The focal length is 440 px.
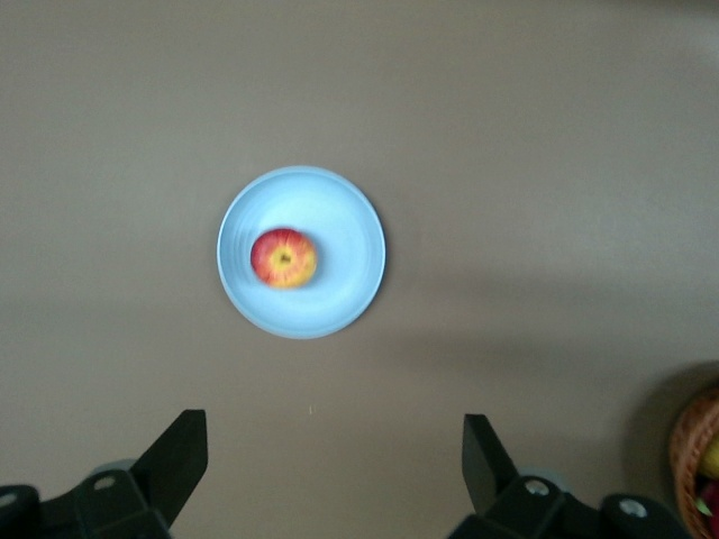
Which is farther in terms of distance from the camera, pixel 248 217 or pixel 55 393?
pixel 55 393

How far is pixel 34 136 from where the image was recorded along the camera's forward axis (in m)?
0.53

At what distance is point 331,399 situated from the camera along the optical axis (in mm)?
553

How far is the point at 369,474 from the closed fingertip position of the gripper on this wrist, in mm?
442

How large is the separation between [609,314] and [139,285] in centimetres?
58.8

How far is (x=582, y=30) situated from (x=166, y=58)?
497mm

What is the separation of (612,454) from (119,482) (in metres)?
0.61

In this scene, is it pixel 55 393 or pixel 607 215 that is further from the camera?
pixel 55 393

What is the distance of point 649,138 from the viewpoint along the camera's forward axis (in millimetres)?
517

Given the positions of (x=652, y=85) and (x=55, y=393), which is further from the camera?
(x=55, y=393)

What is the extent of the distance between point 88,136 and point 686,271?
75.4 centimetres

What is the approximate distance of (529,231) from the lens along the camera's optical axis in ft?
1.74

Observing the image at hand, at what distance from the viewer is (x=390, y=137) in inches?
20.62

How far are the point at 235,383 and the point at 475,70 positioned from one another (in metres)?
0.49

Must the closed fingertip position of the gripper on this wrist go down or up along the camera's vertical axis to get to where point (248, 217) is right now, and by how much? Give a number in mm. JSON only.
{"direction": "up", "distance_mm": 130}

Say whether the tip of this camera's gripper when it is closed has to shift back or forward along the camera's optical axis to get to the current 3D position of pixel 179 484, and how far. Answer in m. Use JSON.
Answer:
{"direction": "back", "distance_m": 0.036}

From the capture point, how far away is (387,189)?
529 millimetres

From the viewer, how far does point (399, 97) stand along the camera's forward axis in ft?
1.70

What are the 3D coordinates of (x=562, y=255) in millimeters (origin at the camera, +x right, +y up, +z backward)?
(244, 23, -531)

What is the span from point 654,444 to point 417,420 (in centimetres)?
30.3

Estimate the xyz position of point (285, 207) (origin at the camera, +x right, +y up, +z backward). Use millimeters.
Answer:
(-92, 81, -523)

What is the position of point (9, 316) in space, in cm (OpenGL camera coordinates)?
(-45.3, -5.4, -55.3)

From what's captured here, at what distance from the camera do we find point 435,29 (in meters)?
0.51

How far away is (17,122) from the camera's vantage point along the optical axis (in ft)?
1.75

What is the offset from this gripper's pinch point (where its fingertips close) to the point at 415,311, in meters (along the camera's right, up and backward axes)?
(0.075, 0.016, -0.377)
